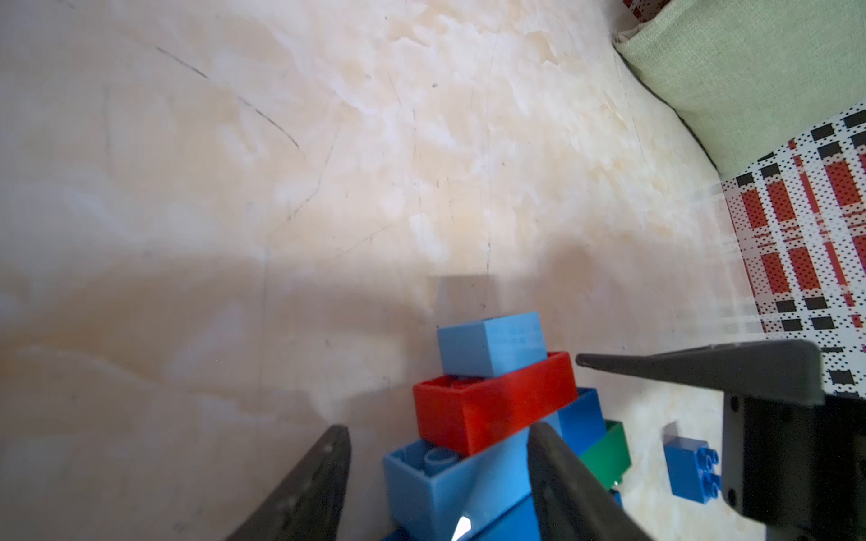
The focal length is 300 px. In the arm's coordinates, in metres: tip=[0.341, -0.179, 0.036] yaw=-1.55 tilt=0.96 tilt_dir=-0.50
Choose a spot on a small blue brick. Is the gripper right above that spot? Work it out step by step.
Small blue brick: at (485, 348)
Going straight down, the gripper lands at: (397, 428)
Offset right in the image ≈ 0.021 m
Offset up in the image ≈ 0.027 m
Image right, in the arm's axes = (cos(yaw), sin(yaw)) = (cos(-1.55), sin(-1.55)) = (0.021, -1.000)
Image up, in the arm's axes = (-sin(yaw), cos(yaw)) = (1.000, 0.021)
Move = offset right × image right + offset up × image up = 0.021 × (0.021, -1.000) + 0.027 × (1.000, 0.021) = (0.027, -0.020) m
New position = tip + move = (0.341, -0.179) + (0.027, -0.020) = (0.368, -0.199) m
Distance to move = √(0.027² + (-0.020)²) = 0.034 m
Lined up (within 0.02 m)? 0.034 ≥ 0.02, so no
